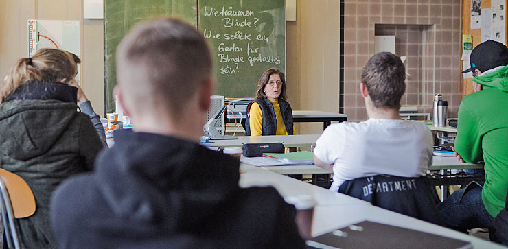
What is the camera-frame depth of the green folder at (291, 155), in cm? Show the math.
Opposite edges: (263, 155), (313, 155)
True span across the view ~ 27.6 cm
Span in the image = 313 - 263 = 50 px
Focal length ~ 500 px
Depth = focal length * true span / span in the image = 500 * 27.6 / 50 = 276.0 cm
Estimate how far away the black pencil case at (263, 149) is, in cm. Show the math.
Opposite edges: (242, 150), (284, 149)
True span across the view ~ 24.6 cm
Span in the image = sqrt((284 - 242)**2 + (150 - 149)**2) = 42 px
Depth = focal length * true span / span in the image = 500 * 24.6 / 42 = 292.9 cm
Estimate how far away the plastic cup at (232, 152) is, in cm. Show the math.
Opposite edges: (224, 148), (241, 155)
True span across the view ~ 7.0 cm
Span in the image = sqrt((241 - 224)**2 + (155 - 148)**2) = 18 px
Depth = focal length * true span / span in the image = 500 * 7.0 / 18 = 194.4 cm
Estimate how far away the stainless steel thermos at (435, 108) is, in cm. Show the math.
Opposite edges: (438, 93), (435, 126)
True span across the view ~ 31.1 cm
Span in the image = sqrt((438 - 435)**2 + (126 - 93)**2) = 33 px
Depth = focal length * true span / span in the image = 500 * 31.1 / 33 = 471.2 cm
